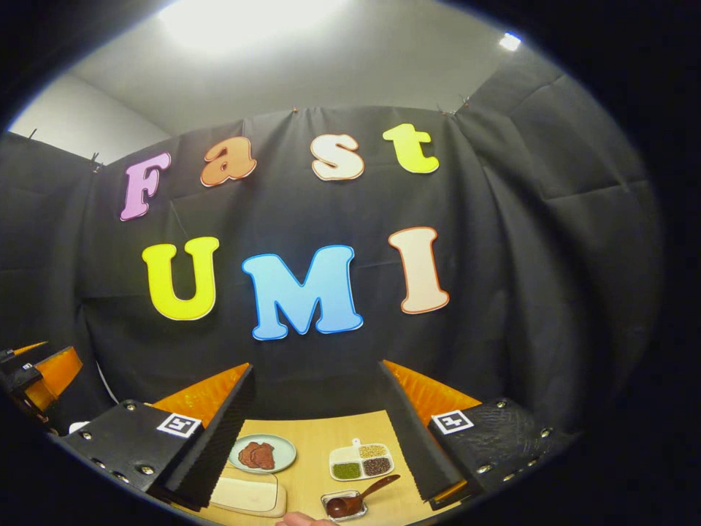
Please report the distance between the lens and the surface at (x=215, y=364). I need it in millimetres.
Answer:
589
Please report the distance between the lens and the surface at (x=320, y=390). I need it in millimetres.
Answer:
621
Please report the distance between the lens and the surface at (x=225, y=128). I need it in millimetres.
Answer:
725
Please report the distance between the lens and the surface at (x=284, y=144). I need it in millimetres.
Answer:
744
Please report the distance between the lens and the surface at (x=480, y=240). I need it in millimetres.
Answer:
715
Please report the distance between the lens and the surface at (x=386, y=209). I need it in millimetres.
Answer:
733
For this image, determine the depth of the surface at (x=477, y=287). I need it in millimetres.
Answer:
696
